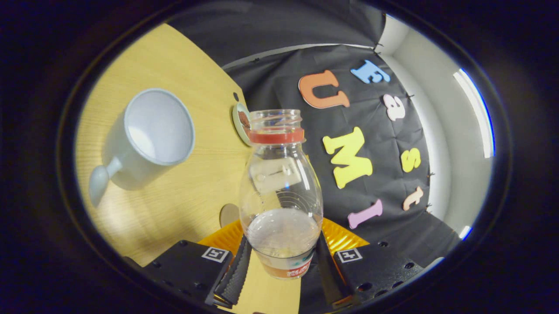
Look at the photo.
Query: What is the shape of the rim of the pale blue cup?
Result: Round
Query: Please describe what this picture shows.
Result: A gripper holds a clear plastic bottle near a pale blue cup on a light wooden surface, with colourful letters displayed on black fabric to the right.
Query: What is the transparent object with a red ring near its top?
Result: It is a plastic bottle.
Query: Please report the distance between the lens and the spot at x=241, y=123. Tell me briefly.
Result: 55.9 cm or so.
